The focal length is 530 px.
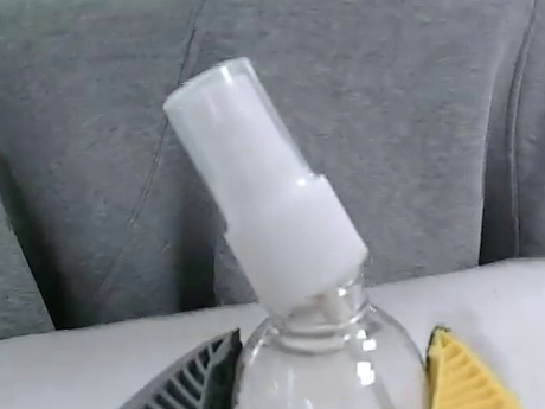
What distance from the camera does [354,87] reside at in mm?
377

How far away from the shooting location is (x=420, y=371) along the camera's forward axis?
0.110 meters

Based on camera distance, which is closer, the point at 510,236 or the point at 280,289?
the point at 280,289

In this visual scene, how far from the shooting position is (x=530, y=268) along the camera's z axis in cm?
41.7

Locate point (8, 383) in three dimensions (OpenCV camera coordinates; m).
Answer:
(-0.178, 0.121, 0.363)

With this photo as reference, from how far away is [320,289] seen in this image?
100 millimetres

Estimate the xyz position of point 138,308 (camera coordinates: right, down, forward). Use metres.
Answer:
(-0.112, 0.087, 0.445)

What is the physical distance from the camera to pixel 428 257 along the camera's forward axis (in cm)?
43.7

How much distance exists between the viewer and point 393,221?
0.430 m

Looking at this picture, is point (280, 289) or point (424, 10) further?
point (424, 10)

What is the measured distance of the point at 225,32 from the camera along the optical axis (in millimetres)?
353

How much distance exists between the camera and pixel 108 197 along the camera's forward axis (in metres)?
0.420

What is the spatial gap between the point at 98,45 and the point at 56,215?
0.142 m

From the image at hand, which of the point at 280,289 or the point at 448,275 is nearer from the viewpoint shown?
the point at 280,289

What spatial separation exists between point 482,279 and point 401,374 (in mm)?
332

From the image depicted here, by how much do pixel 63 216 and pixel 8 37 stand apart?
0.135 metres

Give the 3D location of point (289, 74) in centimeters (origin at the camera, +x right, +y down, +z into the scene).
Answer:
(1.2, -8.8, 36.7)

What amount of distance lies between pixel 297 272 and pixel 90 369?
12.31 inches

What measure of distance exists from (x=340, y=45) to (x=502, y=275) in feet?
0.707

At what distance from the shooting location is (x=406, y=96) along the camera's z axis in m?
0.383

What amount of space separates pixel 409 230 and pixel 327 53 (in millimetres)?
159
